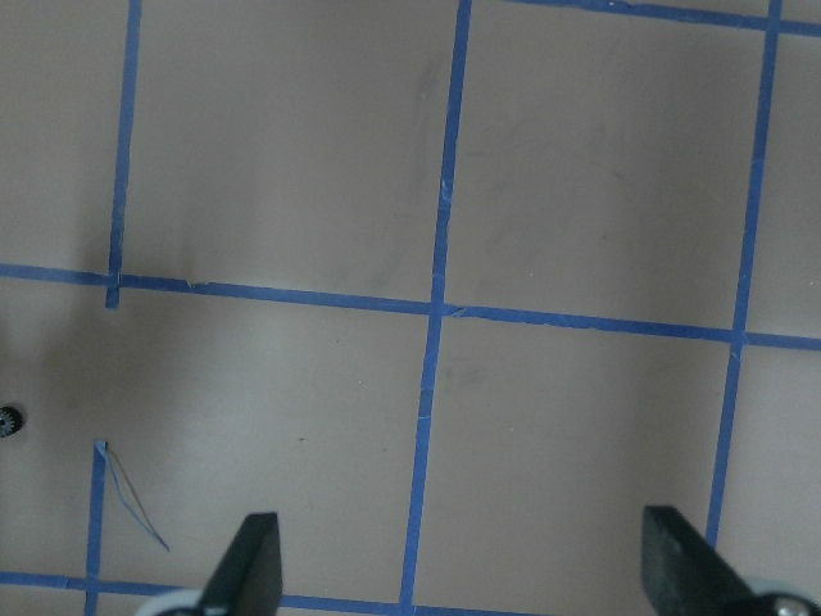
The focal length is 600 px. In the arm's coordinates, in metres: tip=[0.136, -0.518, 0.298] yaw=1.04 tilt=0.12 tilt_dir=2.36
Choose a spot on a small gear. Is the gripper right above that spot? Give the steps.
Small gear: at (9, 416)
Spot straight below the gripper: (418, 386)
Error right in the picture ≈ -0.310 m
Error up in the picture ≈ -0.013 m
Picture right, in the arm's axes = (cos(yaw), sin(yaw)) = (cos(1.04), sin(1.04)) = (0.506, 0.862)
Picture up, in the arm's axes = (-sin(yaw), cos(yaw)) = (-0.862, 0.506)
Move = error right · picture right + error up · picture up = -0.310 · (0.506, 0.862) + (-0.013) · (-0.862, 0.506) = (-0.146, -0.274) m
Target = tip + move = (0.136, -0.518) + (-0.146, -0.274) = (-0.010, -0.792) m
Distance to move = √((-0.146)² + (-0.274)²) = 0.310 m
Lined up (within 0.02 m)? 0.310 ≥ 0.02, so no
